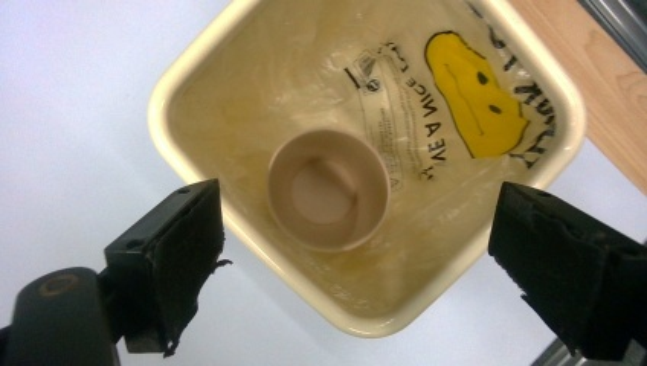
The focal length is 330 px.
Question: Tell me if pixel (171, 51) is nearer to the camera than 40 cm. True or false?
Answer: true

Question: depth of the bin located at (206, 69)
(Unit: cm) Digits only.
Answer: 15.2

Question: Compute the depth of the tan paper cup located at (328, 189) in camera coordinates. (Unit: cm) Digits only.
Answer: 28.1

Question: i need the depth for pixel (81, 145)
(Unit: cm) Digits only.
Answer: 28.1

